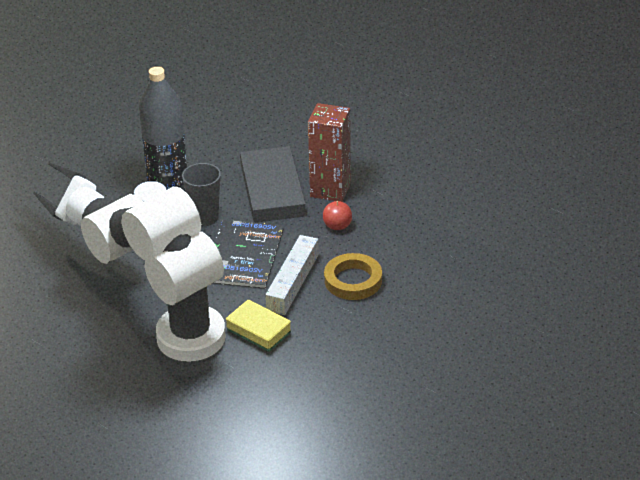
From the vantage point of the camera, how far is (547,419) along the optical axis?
2788mm

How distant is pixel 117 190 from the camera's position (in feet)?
10.954

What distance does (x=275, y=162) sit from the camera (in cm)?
334.8

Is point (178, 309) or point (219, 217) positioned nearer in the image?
point (178, 309)

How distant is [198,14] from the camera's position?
12.780 feet

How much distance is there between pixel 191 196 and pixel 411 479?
829mm

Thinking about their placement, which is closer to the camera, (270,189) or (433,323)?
(433,323)

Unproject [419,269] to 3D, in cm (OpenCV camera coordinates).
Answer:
(20.1, 5.9, 311.6)

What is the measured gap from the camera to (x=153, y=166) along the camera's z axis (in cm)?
323.8

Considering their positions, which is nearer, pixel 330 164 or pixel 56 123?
pixel 330 164

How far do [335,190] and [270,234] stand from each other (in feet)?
0.599

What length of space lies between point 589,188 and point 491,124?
0.308 meters

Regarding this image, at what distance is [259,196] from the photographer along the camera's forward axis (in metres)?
3.256

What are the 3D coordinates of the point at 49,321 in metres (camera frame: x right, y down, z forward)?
(-0.528, 0.159, 3.018)

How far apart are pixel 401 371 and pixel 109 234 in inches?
24.37

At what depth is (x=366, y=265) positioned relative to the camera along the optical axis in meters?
3.102

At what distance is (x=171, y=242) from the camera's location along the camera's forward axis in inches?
110.87
